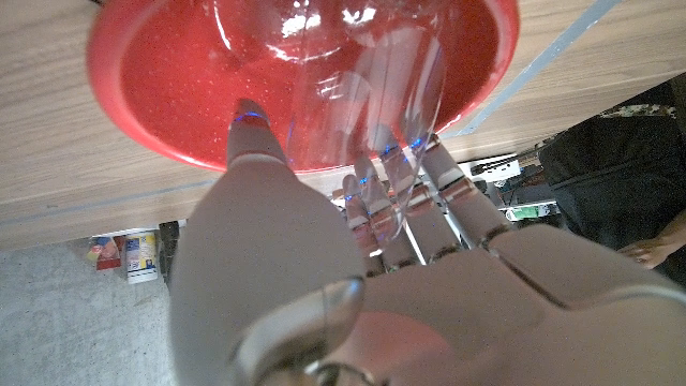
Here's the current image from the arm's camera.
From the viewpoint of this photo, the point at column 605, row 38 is 17.9cm away.
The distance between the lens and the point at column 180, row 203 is 45.8cm.
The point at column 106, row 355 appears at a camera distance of 96.4cm.
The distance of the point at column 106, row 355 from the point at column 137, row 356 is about 14.0cm.
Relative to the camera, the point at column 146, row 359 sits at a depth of 112.0cm.
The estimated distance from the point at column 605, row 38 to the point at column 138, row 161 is 42.4cm.
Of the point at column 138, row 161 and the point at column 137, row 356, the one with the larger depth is the point at column 137, row 356.
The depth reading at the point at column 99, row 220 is 48.3cm.
